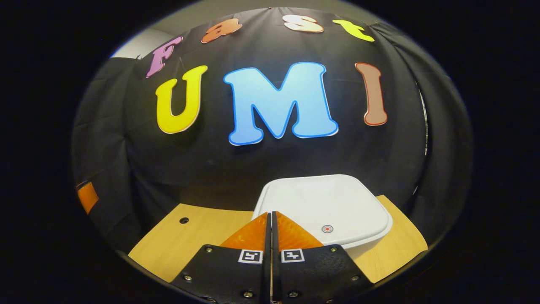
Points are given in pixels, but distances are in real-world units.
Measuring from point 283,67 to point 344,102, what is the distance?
26.4cm

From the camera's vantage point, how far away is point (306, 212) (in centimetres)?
19.2

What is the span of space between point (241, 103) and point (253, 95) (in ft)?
0.172

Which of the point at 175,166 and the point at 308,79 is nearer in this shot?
the point at 308,79

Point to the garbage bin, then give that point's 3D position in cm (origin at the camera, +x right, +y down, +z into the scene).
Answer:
[322, 211], at (8.3, 10.0, 18.7)

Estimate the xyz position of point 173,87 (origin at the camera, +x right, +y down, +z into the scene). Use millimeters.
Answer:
(-440, -351, 411)

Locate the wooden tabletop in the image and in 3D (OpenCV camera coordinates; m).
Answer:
(198, 230), at (-0.323, 0.378, 0.453)

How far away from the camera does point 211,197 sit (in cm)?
58.3

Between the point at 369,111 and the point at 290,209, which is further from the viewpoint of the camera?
the point at 369,111

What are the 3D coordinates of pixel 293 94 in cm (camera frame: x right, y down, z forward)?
(7.7, -23.0, 40.0)

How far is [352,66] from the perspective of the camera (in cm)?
35.2

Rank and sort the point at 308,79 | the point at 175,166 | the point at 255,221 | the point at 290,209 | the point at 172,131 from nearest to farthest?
the point at 255,221
the point at 290,209
the point at 308,79
the point at 172,131
the point at 175,166

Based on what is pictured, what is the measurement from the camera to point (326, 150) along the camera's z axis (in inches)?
18.13

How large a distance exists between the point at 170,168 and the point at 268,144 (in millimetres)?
507

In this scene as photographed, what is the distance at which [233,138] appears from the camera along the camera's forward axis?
0.459 meters

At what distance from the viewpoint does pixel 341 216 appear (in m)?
0.166

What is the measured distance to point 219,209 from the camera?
623 millimetres

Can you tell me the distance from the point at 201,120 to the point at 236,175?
28.4cm

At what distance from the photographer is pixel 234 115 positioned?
1.435ft
